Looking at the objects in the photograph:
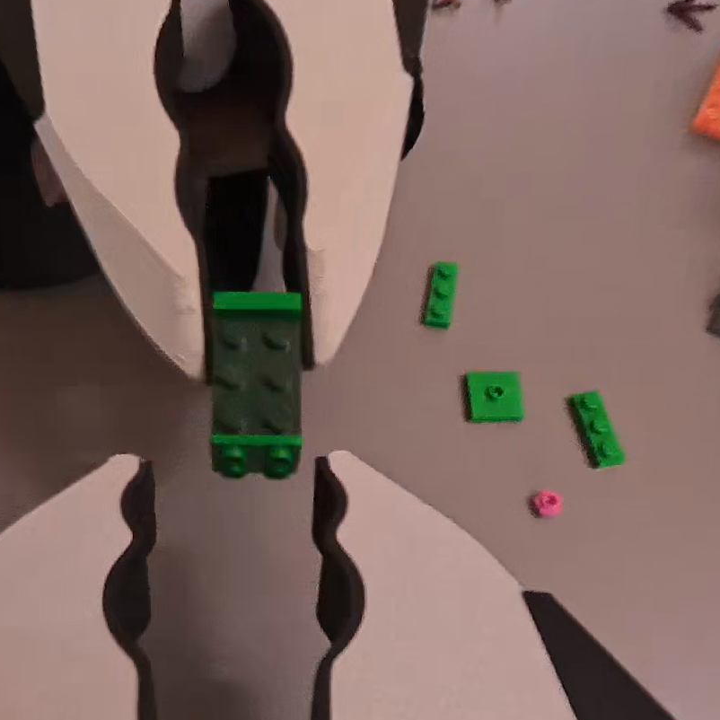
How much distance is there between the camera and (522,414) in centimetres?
23.5

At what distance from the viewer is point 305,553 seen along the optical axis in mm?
202

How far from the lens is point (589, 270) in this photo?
27.0 cm

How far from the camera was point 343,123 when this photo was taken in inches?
5.76

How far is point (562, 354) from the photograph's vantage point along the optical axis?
0.250m

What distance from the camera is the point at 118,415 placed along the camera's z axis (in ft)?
0.715

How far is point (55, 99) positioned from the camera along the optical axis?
13.7 cm

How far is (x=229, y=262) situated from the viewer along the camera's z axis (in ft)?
0.778
